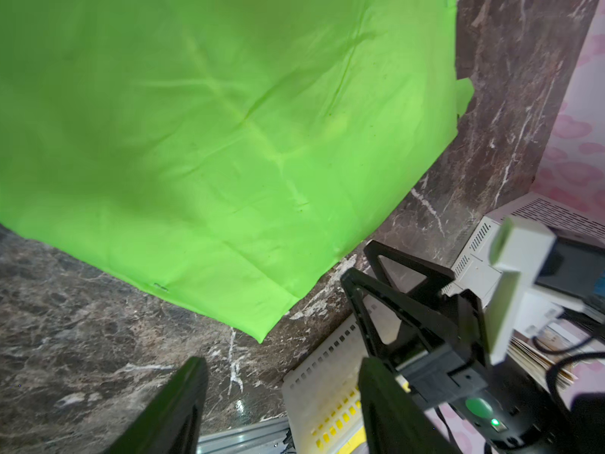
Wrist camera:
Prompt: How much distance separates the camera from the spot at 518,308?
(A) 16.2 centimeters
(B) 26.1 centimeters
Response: A

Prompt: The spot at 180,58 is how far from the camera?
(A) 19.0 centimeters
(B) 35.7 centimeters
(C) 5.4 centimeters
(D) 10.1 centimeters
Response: D

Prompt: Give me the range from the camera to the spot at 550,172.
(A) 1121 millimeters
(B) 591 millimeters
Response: B

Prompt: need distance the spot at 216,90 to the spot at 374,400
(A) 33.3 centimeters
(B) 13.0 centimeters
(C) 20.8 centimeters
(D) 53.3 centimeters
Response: B

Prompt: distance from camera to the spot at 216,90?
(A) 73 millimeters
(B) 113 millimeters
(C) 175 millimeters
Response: B

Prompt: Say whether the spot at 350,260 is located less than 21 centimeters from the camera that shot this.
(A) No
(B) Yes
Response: A

